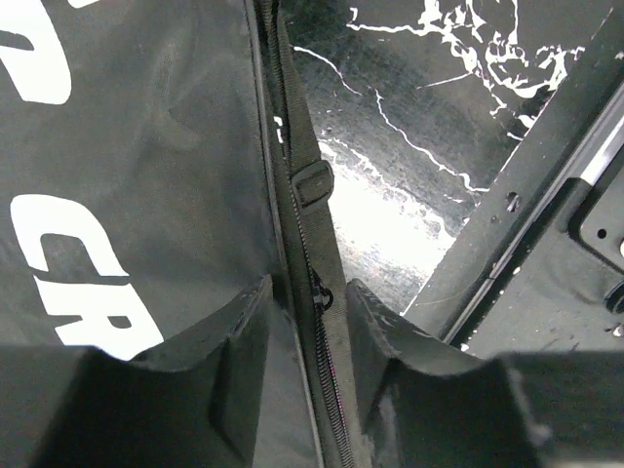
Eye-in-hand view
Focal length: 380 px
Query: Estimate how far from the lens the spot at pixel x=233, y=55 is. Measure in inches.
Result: 7 in
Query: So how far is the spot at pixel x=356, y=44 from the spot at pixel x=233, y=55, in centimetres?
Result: 7 cm
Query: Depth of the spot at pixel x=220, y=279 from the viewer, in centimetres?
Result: 19 cm
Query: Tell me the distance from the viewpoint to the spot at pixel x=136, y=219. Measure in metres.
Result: 0.19 m
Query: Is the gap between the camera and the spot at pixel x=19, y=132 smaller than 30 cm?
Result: yes
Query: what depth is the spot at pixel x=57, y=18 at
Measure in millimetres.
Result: 175 mm
